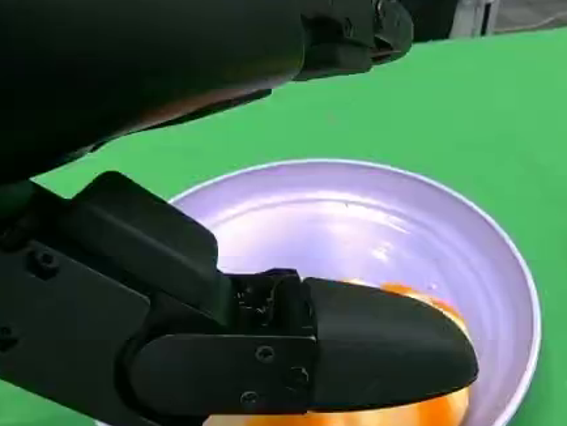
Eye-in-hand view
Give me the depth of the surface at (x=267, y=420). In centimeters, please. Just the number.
15.6
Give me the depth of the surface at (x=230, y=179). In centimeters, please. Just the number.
28.6
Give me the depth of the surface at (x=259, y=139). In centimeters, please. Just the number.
37.6
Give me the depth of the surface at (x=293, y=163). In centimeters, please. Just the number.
29.6
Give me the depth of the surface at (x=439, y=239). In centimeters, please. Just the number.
26.1
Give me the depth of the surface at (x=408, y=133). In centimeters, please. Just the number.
36.5
